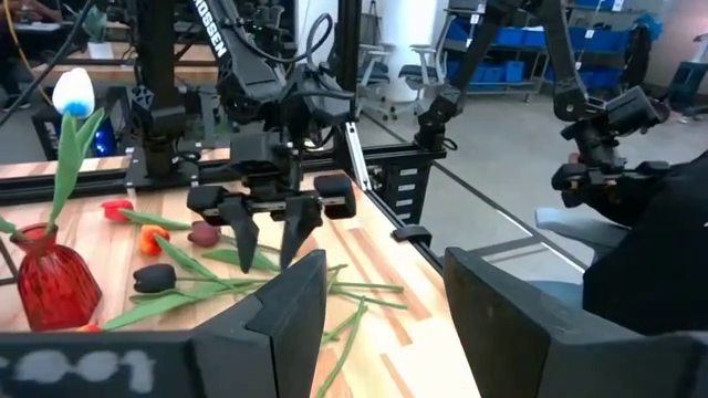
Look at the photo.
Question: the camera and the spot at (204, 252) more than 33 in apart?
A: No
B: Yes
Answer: A

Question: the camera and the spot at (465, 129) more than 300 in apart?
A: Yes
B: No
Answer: B

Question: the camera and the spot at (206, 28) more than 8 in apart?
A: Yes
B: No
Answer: A

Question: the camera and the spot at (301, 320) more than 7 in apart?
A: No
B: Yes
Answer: A

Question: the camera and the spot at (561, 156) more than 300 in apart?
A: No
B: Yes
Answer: A

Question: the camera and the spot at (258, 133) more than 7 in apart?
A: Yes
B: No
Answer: A

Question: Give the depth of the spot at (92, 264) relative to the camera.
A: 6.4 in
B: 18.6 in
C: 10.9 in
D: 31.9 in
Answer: B

